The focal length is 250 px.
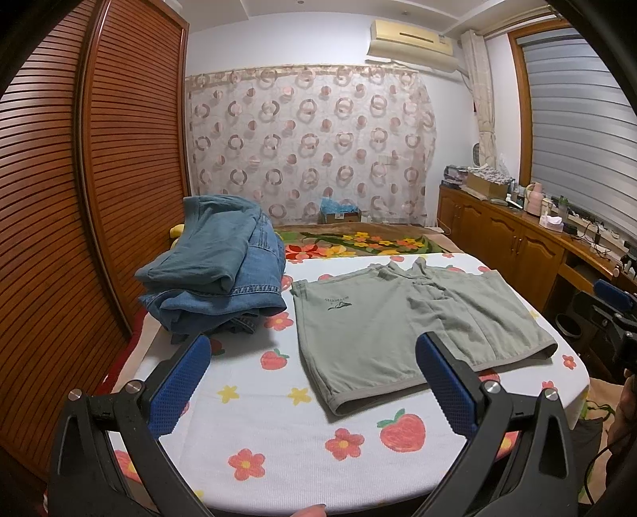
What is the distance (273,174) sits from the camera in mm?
2058

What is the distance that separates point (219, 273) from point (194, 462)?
20.2cm

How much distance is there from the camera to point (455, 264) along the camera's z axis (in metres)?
0.495

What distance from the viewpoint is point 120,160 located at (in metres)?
0.612

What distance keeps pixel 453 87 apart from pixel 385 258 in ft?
7.704

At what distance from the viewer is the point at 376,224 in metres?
1.589

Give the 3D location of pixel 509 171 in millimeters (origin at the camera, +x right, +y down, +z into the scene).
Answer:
(1631, -814, 1464)

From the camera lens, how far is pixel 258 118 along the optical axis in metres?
1.830

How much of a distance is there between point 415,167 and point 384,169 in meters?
0.302

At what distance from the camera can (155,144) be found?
0.826 meters

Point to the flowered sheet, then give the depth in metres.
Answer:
(279, 438), 0.191 metres

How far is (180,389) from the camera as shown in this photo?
0.078 meters

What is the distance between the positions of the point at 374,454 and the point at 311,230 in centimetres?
135.1

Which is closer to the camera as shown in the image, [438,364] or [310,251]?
[438,364]

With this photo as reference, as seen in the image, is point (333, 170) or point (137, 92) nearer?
point (137, 92)

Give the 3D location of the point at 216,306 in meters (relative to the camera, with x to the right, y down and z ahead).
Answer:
(-0.110, 0.044, 0.267)

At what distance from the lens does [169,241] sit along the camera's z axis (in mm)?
1031

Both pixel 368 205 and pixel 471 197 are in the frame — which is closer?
pixel 471 197
